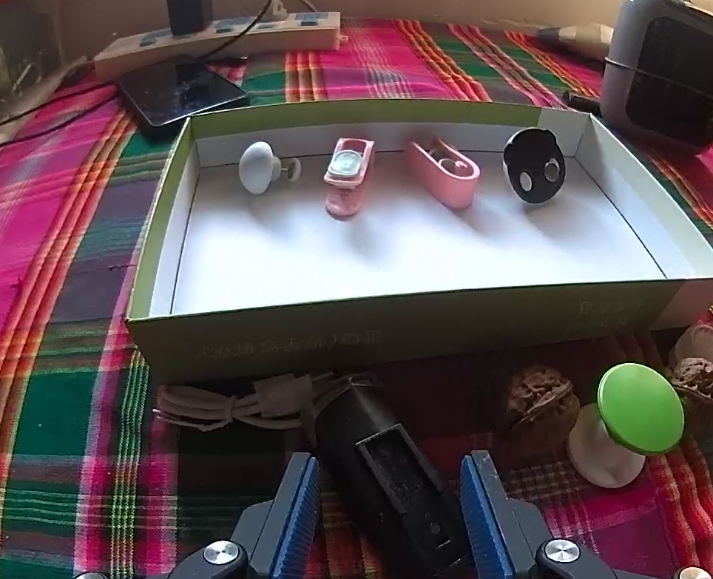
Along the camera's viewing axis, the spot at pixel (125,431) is 142 millimeters out.
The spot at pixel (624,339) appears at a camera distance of 171 millimeters.
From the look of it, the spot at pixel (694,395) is 128 millimeters from the camera.
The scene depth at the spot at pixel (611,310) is 155 millimeters.
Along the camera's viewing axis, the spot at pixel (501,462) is 137 millimeters out.
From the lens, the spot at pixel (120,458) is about 135 millimeters away.
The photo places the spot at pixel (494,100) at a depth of 330 millimeters.
